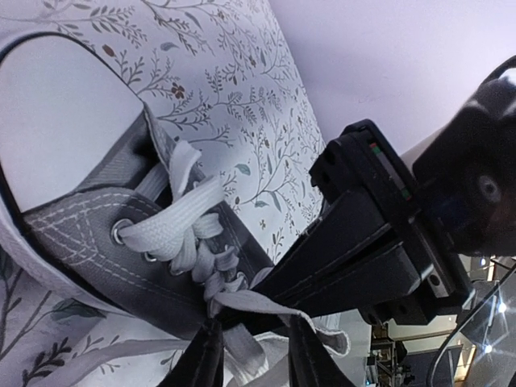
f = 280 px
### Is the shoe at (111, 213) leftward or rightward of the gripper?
Left

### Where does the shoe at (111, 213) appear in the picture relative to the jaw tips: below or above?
Above

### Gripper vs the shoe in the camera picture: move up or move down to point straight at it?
Up

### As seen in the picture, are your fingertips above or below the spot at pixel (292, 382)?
Above

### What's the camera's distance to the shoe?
7.4 cm

